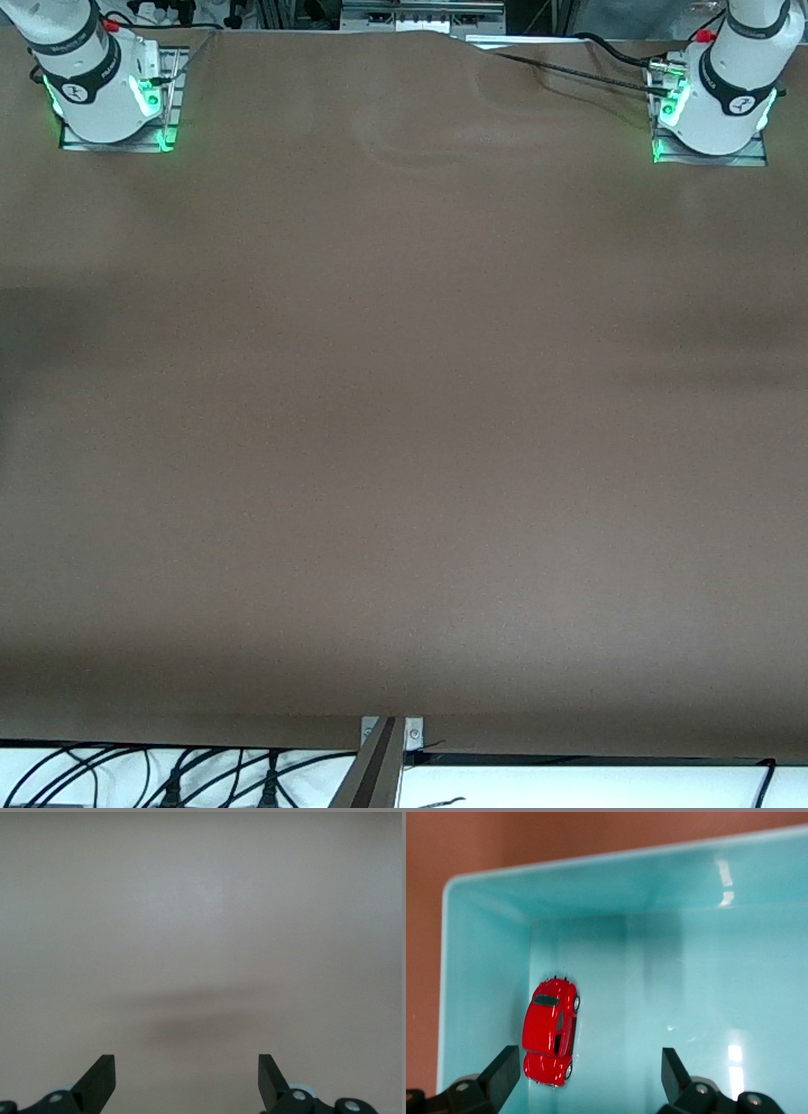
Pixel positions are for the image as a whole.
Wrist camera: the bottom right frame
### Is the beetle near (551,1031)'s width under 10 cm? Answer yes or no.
Yes.

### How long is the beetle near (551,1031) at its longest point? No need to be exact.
11 cm or so.

